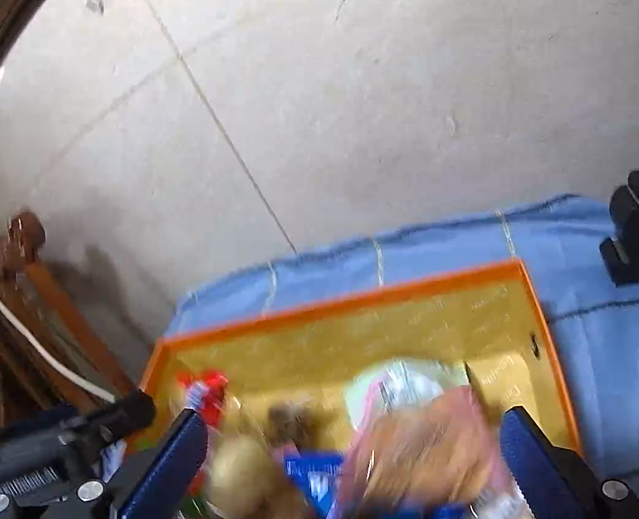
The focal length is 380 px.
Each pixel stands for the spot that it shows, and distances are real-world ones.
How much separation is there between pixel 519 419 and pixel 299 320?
9.00 inches

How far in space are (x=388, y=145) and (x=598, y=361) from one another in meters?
0.290

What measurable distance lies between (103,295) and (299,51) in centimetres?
62.3

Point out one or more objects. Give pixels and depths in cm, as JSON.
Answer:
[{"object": "pink packet", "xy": [421, 459], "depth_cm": 17.4}]

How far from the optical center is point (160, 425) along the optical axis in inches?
12.05

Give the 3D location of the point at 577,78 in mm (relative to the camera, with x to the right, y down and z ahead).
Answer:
(232, -180, 263)

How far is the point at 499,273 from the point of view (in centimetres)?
24.6

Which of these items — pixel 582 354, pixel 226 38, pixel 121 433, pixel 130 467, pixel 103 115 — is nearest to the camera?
pixel 130 467

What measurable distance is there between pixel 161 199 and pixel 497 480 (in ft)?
1.620

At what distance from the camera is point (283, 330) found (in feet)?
1.037

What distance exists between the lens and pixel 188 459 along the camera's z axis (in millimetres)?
89

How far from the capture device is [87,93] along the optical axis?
38.1 cm

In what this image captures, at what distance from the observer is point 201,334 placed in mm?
332

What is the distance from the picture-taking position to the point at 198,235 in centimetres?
51.9

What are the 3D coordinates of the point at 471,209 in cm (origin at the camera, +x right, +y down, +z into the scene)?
(16.9, -5.9, 39.9)

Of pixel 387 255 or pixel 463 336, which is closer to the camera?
pixel 463 336

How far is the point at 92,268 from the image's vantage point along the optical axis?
63.6 cm

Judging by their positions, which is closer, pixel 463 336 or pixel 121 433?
pixel 121 433
